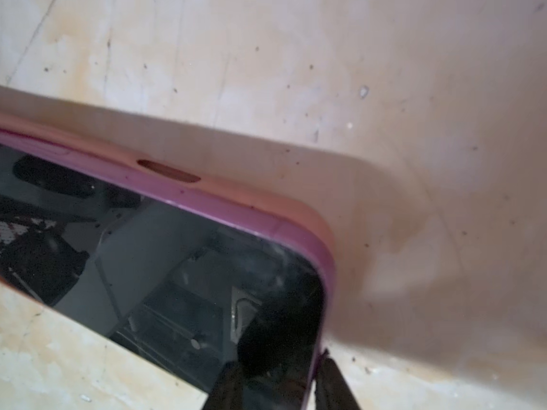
Along the approach direction, how far is the pink phone case @ (x=267, y=215) past the fingertips, in inches? Digits only.
0.4
Relative to the gripper's current aim, how far over and up or down is the pink phone case @ (x=267, y=215), in inches?
left by 0.1; up by 1.9
